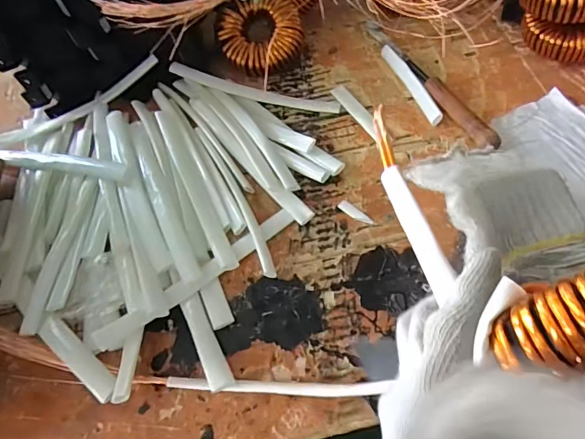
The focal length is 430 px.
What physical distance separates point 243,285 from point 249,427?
124 millimetres

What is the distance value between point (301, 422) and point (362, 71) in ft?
1.403

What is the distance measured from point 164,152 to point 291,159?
5.52 inches

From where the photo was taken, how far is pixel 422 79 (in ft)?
1.661

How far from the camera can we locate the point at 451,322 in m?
0.211

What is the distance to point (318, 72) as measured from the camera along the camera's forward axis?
1.888 feet

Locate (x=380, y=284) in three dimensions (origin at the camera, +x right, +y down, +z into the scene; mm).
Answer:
(84, 60, 397)

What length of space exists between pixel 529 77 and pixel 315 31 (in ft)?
0.987

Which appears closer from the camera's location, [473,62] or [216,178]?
[216,178]

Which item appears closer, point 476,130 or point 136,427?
point 136,427

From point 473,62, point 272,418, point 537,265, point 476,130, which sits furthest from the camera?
point 473,62

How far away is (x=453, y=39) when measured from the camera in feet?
1.848

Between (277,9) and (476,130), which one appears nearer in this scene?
(476,130)

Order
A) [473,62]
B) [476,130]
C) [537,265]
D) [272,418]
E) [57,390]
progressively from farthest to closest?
[473,62]
[476,130]
[57,390]
[272,418]
[537,265]

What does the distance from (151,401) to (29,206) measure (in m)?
0.253

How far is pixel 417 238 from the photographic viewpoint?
265mm

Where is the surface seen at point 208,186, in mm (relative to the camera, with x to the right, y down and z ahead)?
(-86, -35, 475)

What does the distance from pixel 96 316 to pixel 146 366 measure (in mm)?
65

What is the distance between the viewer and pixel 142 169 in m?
0.482

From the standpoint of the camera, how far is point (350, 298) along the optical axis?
15.59 inches

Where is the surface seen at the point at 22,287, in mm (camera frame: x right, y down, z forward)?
(-242, 62, 434)

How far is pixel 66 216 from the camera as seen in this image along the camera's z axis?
0.482 m

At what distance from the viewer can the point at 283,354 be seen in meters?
0.383
